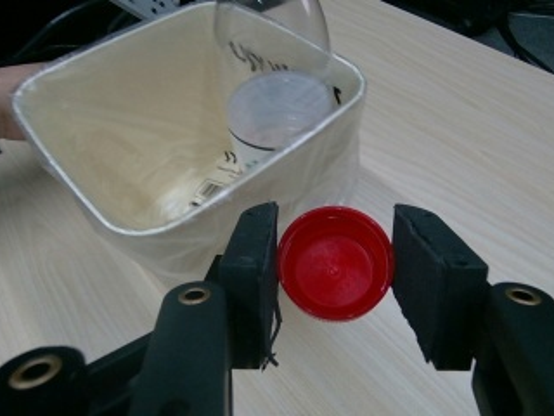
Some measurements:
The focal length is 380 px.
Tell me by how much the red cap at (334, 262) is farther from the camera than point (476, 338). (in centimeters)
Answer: About 2.4 centimeters.
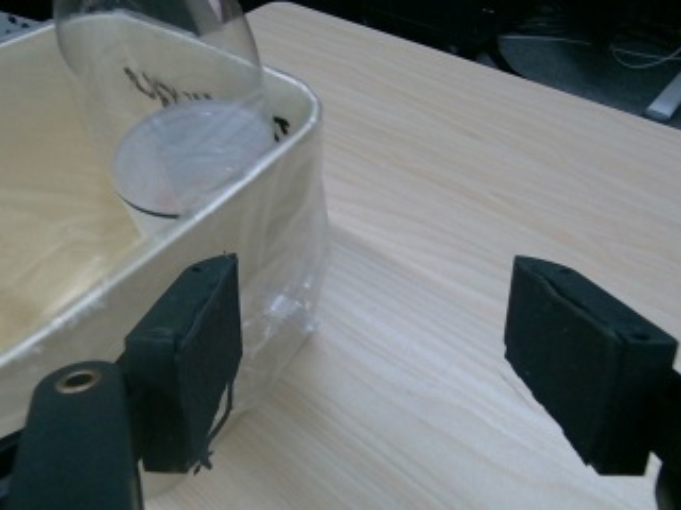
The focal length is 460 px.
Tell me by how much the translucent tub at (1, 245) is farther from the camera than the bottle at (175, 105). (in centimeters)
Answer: About 10.6 centimeters.
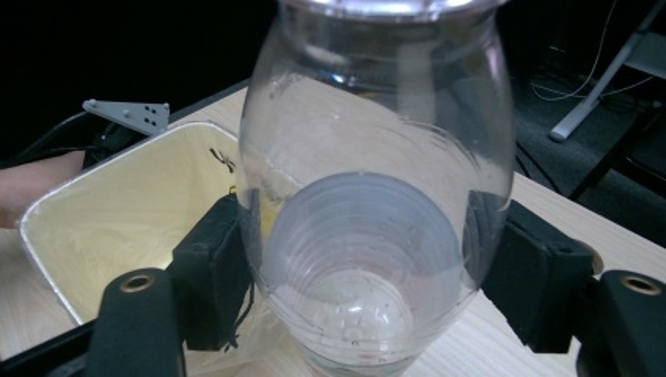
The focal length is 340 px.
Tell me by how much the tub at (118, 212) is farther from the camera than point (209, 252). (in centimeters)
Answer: About 22.4 centimeters.
